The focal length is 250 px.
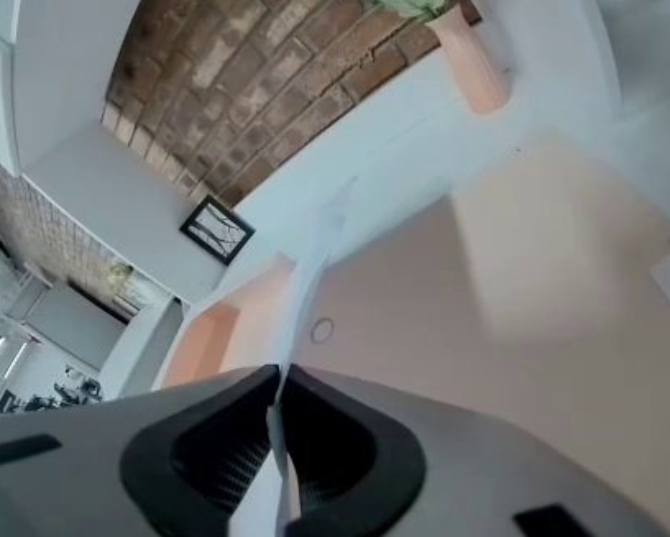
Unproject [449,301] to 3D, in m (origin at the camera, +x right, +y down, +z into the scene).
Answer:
(0.083, 0.024, 0.180)

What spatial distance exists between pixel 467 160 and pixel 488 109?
0.308 ft

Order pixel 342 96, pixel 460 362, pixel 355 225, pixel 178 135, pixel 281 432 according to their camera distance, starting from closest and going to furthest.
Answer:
pixel 281 432 < pixel 460 362 < pixel 355 225 < pixel 342 96 < pixel 178 135

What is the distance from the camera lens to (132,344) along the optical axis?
39.34 inches

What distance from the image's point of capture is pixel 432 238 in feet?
0.740

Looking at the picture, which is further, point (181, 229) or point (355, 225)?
point (181, 229)

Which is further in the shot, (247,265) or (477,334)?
(247,265)

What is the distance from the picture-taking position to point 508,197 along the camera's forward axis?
19.0 cm

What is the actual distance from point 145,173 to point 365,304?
60.0 cm

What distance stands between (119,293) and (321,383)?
2.003 metres

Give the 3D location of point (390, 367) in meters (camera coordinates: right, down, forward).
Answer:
(0.041, 0.071, 0.179)

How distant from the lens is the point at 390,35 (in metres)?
0.326

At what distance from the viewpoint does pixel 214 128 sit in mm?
478

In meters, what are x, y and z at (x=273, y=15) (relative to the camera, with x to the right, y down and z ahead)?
(-0.085, -0.441, 0.301)

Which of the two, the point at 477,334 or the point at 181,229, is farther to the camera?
the point at 181,229

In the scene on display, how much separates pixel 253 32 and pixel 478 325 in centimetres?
54.2

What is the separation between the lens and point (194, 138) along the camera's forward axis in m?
0.498

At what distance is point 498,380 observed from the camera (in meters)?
0.128

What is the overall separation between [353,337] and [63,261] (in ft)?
7.605

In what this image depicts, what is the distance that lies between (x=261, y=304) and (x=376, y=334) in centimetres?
20.4

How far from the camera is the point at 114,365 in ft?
3.421

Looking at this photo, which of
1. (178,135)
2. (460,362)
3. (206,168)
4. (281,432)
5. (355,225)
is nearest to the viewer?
(281,432)

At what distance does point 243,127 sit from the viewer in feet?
1.560
